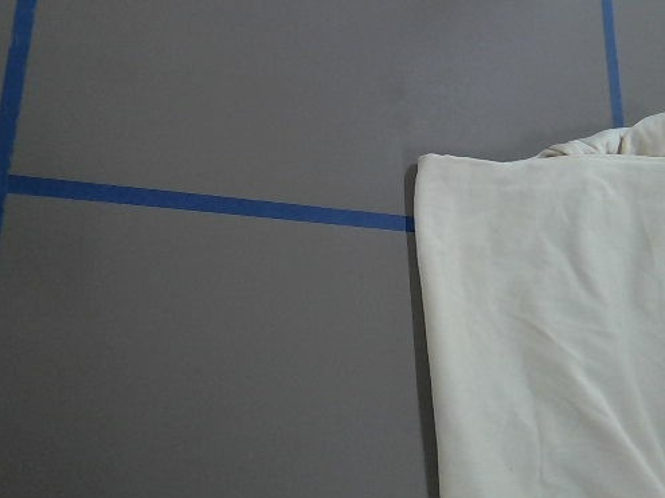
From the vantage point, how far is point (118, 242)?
33.7 cm

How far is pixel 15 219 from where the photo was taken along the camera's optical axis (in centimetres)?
32.4

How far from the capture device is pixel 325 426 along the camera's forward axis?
351 millimetres

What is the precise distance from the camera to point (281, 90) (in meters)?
0.38

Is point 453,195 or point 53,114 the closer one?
point 53,114

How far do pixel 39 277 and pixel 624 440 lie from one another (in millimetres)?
363

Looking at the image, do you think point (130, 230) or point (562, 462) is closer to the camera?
point (130, 230)

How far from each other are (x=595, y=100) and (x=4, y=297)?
0.40 m

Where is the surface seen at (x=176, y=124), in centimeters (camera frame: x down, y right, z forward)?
(-7.2, -8.9, 35.7)

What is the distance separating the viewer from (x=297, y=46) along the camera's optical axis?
0.39 meters

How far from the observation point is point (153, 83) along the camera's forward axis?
0.36 metres

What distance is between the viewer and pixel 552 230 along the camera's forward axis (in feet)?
1.35

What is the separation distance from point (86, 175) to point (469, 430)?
26.2cm

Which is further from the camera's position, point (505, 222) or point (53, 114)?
point (505, 222)

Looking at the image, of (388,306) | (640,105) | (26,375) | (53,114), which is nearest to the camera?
(26,375)

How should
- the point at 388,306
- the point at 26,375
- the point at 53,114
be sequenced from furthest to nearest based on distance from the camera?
the point at 388,306
the point at 53,114
the point at 26,375

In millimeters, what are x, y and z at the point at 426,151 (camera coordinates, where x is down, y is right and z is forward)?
(-64, 61, 402)

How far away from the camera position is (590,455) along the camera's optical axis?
394 millimetres

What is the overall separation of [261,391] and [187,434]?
0.143 ft

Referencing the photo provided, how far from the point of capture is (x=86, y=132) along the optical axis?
34.2 centimetres

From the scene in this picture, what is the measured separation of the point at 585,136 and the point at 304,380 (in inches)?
10.45

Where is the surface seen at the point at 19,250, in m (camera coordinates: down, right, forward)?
(0.001, -0.160, 0.322)

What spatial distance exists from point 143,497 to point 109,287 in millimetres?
107
